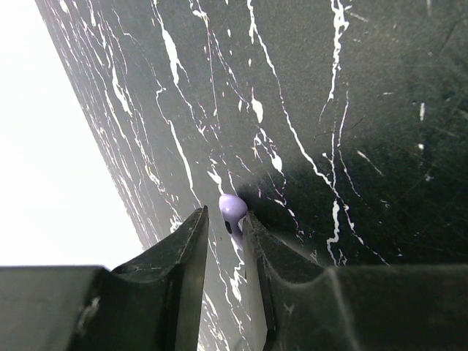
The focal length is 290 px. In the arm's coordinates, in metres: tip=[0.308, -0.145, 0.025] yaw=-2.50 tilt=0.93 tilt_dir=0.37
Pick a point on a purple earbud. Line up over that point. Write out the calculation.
Purple earbud: at (232, 208)
Going straight down, the gripper lands at: (225, 213)
Gap right in the image ≈ 0.005 m
Gap up in the image ≈ 0.007 m
Image right, in the arm's axes = (cos(yaw), sin(yaw)) = (cos(-2.50), sin(-2.50)) = (-0.801, -0.598)
Image up, in the arm's axes = (-sin(yaw), cos(yaw)) = (0.598, -0.801)
Move = gap right × image right + gap up × image up = 0.005 × (-0.801, -0.598) + 0.007 × (0.598, -0.801) = (0.000, -0.009) m
Goal = tip + move = (0.308, -0.145) + (0.000, -0.009) = (0.308, -0.154) m
Distance to move = √(0.000² + (-0.009)²) = 0.009 m
Lined up before moving (within 0.02 m)? 0.009 < 0.02, so yes
